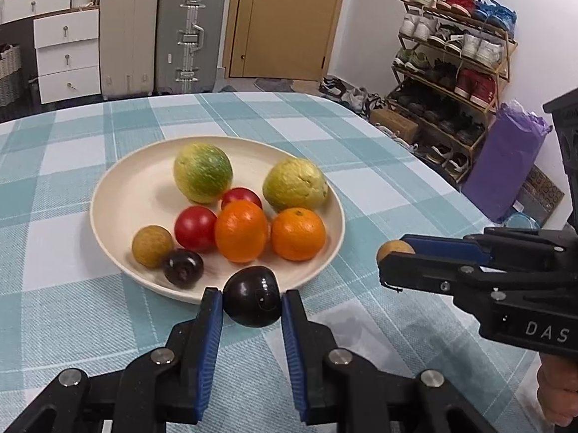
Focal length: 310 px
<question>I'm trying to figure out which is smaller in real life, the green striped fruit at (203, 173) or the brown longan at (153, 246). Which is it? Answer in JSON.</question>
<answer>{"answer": "brown longan"}</answer>
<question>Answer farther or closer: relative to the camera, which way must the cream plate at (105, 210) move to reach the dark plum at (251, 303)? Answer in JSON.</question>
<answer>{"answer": "closer"}</answer>
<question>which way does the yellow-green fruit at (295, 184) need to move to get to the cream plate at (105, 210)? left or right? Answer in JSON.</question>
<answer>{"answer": "left"}</answer>
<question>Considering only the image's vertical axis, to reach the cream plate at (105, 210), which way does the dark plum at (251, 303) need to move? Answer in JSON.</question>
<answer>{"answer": "up"}</answer>
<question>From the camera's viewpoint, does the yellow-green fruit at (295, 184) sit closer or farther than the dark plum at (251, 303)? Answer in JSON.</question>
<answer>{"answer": "farther"}</answer>
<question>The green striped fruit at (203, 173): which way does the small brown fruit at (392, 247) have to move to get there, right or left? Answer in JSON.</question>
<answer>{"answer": "left"}</answer>
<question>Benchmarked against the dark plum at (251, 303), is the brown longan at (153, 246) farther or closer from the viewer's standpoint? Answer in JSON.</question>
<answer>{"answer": "farther"}</answer>
